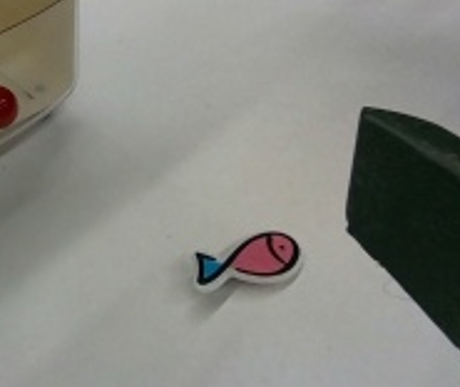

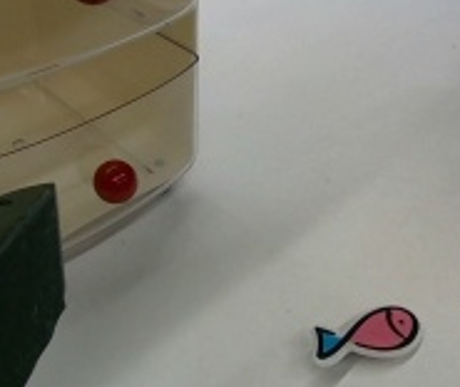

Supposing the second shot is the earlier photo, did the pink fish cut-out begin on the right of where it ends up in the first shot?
Yes
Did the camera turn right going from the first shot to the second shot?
No
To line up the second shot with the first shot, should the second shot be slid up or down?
Up
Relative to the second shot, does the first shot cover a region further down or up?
Down
